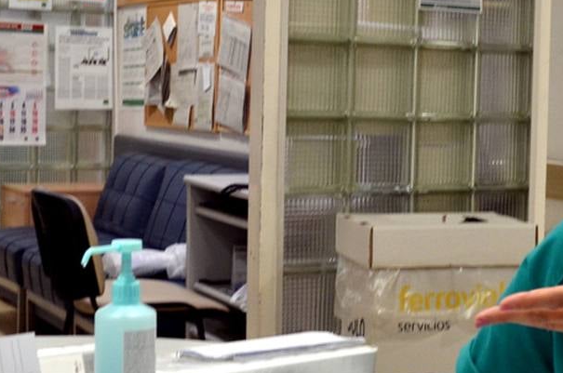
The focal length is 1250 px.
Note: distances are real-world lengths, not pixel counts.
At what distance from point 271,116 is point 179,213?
296 centimetres

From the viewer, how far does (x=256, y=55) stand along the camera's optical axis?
3.59m

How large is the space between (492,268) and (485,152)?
58 centimetres

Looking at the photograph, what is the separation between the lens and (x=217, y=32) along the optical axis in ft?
21.3

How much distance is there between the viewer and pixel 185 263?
18.6 ft

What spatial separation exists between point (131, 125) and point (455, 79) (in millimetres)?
4368

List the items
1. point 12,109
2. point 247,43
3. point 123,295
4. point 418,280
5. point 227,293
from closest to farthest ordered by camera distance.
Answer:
point 123,295 → point 418,280 → point 227,293 → point 247,43 → point 12,109

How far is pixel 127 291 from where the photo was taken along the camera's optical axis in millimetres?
1655

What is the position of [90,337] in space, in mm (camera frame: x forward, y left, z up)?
(2367, 354, -282)

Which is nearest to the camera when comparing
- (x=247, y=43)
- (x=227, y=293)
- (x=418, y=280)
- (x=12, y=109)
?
(x=418, y=280)

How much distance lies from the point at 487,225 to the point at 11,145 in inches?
199

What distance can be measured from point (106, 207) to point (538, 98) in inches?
157

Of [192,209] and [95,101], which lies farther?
[95,101]

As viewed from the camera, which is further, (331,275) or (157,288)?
(157,288)

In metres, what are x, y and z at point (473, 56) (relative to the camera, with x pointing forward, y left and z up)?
(3.93, -0.60, 0.41)

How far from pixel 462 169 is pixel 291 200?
2.03 feet

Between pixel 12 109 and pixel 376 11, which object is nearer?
pixel 376 11

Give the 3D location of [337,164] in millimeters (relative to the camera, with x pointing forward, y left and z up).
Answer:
(3761, -167, 67)

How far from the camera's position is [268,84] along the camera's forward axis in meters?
3.58

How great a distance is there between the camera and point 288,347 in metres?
2.04

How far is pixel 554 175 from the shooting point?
6.87 m

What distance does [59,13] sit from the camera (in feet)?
26.9

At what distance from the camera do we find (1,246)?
23.3 ft
